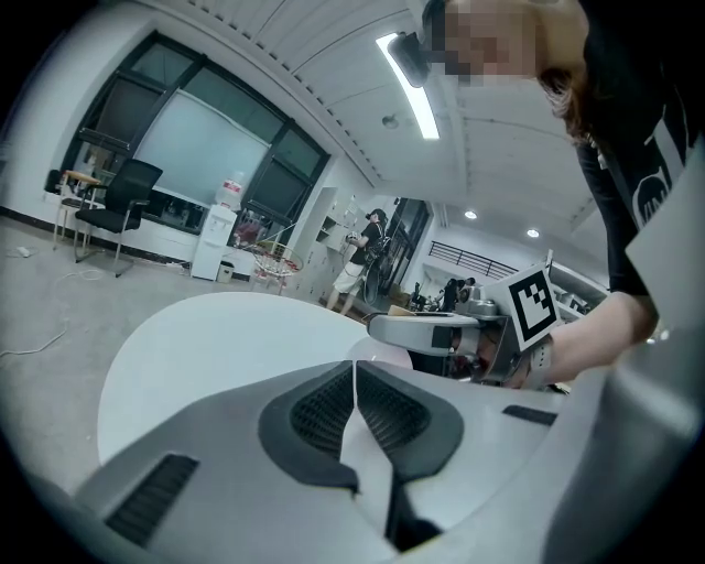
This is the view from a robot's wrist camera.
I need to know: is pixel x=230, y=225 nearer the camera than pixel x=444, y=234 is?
Yes.
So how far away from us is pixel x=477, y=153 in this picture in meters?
1.55
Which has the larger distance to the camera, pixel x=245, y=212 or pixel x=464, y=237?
pixel x=464, y=237
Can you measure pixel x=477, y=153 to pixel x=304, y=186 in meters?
2.67
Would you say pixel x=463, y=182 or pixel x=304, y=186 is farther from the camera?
pixel x=304, y=186
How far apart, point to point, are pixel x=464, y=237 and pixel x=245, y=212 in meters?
7.55
